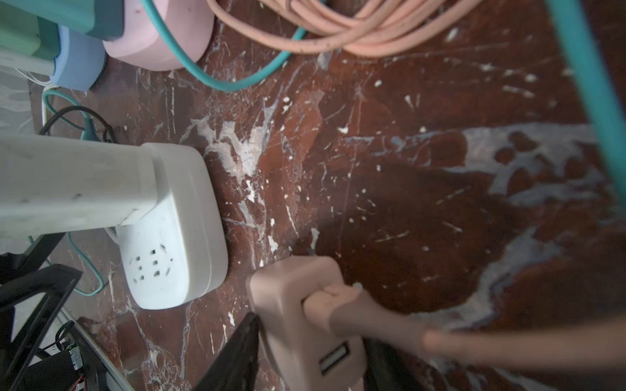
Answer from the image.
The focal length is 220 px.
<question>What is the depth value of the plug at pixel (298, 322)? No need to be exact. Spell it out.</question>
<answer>Seven centimetres</answer>
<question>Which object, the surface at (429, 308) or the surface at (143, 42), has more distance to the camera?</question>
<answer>The surface at (143, 42)</answer>
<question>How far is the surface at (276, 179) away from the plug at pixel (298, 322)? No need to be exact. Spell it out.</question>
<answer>Seven centimetres</answer>
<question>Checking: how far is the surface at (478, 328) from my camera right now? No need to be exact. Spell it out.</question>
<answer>Eight centimetres</answer>
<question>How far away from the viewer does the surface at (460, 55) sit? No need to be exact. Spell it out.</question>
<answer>Seven centimetres</answer>
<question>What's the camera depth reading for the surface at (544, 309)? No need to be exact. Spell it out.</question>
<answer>Seven centimetres</answer>
